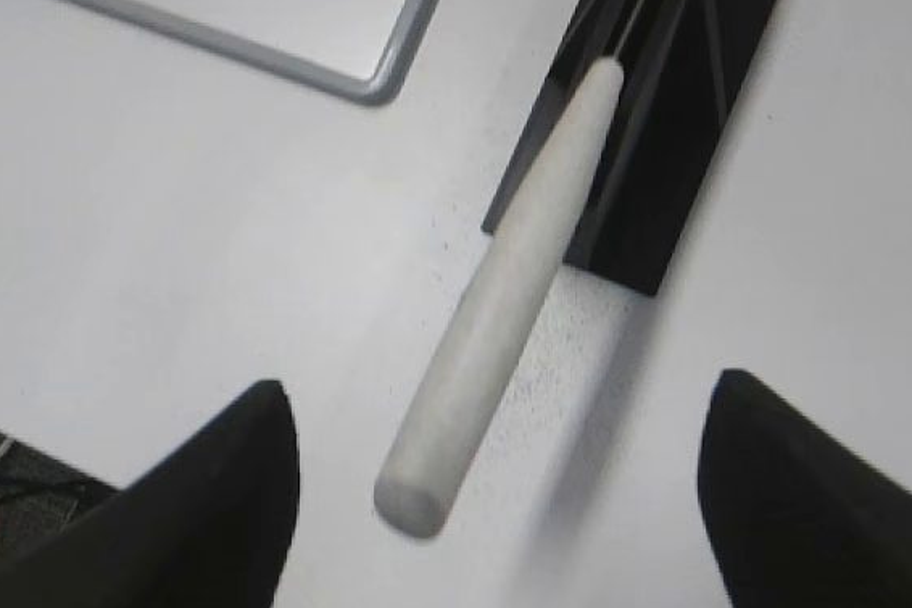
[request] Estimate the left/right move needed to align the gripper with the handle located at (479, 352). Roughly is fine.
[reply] 4 mm left
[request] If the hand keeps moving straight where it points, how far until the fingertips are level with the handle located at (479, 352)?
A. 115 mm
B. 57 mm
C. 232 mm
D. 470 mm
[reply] B
